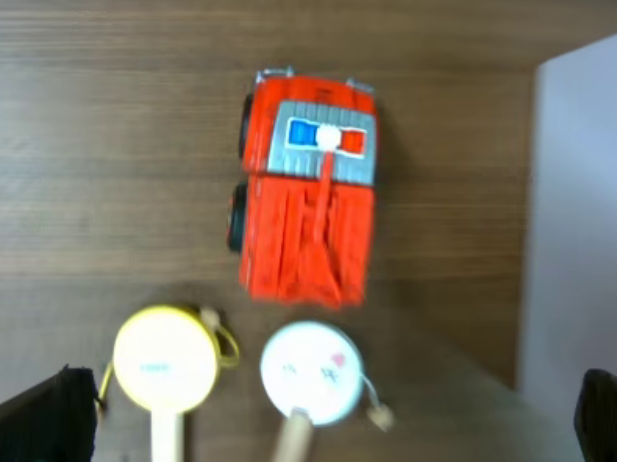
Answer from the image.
(1) If we only count the gripper's forward direction, how far is the red toy truck from the fingertips in centimeters? Spell it out.
Solution: ten centimetres
(2) Would the tool's pointing direction hit within 3 centimetres of the red toy truck? (yes/no)
Solution: yes
